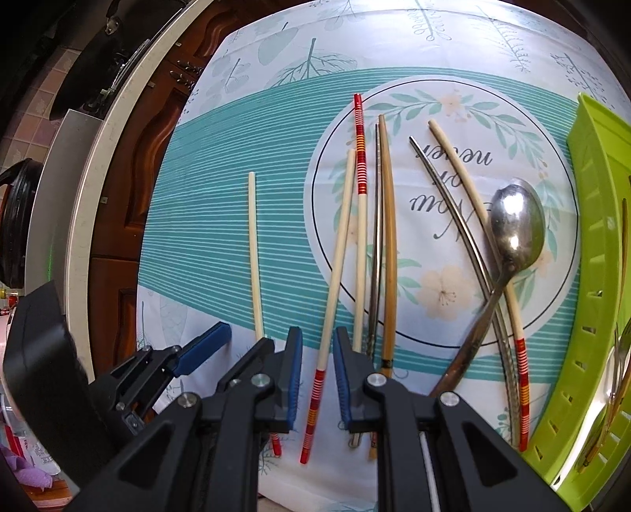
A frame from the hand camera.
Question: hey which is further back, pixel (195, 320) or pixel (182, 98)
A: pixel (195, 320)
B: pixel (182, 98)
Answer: B

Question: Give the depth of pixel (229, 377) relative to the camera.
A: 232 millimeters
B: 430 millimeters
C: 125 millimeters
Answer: C

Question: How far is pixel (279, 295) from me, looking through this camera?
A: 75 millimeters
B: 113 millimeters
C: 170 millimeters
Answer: C

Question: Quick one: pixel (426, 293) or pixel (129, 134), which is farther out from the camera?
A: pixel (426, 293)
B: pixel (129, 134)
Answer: B

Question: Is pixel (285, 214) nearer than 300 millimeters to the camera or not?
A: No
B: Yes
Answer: B

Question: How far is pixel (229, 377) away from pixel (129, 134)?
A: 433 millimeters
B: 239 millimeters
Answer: A

